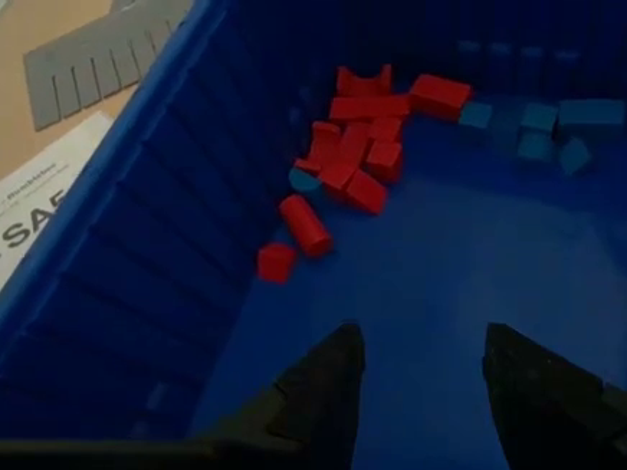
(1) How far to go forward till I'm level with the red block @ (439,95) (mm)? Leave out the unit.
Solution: 417
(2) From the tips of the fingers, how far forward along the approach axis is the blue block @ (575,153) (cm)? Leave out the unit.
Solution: 35.9
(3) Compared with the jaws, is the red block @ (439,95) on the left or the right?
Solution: right
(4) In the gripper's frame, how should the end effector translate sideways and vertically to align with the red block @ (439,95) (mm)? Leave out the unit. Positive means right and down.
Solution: +47, -54
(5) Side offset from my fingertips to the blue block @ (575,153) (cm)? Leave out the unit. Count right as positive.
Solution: +17.4
